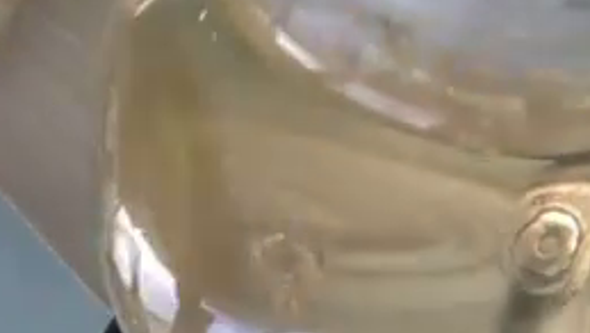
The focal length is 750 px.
| which farther pixel <33, 172> or pixel <28, 10> | pixel <28, 10> |
| farther from camera (pixel <26, 67> vs pixel <17, 322>) | pixel <17, 322> |
| 3D dist pixel <33, 172> to pixel <17, 322> (millimetres) | 1179 |
